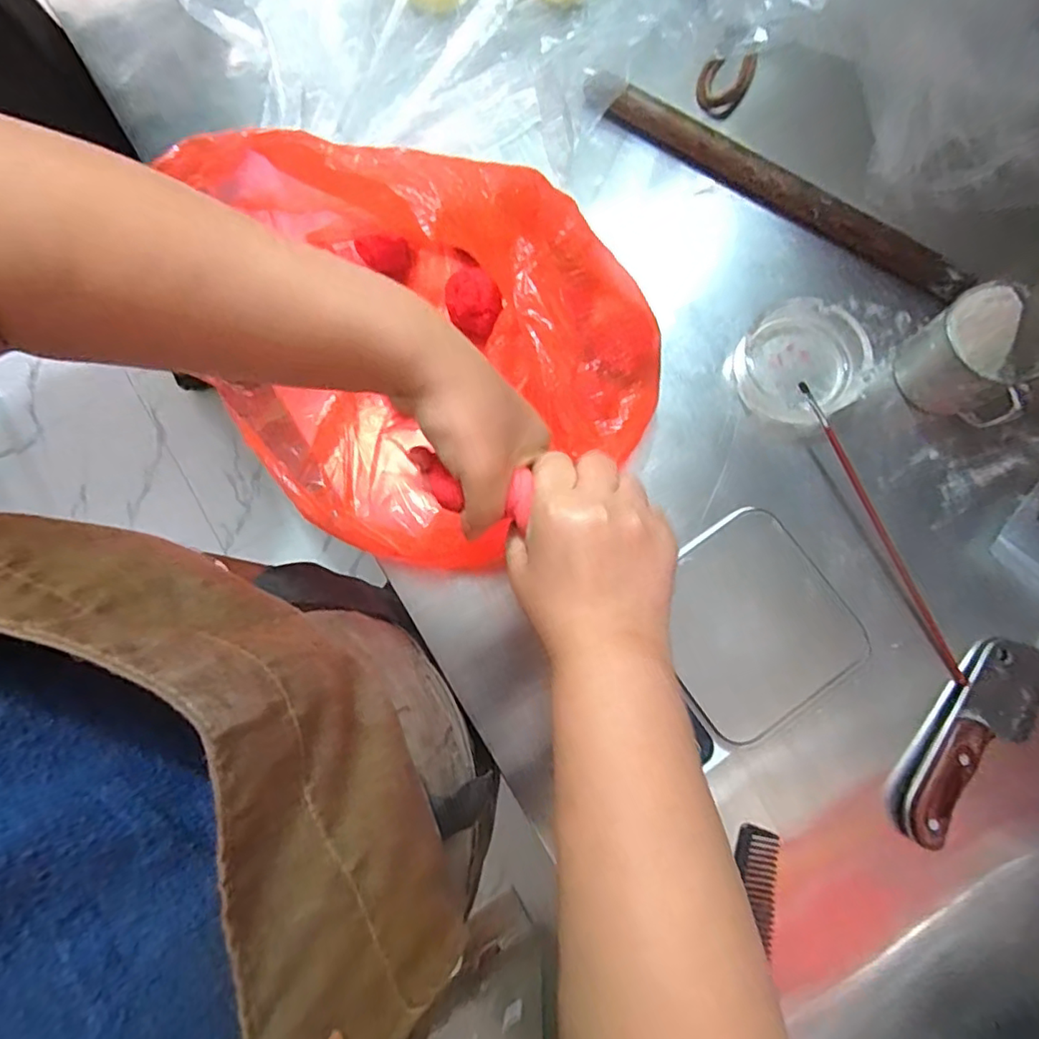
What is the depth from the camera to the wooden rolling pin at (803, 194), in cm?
53.4
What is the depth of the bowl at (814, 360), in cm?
50.0
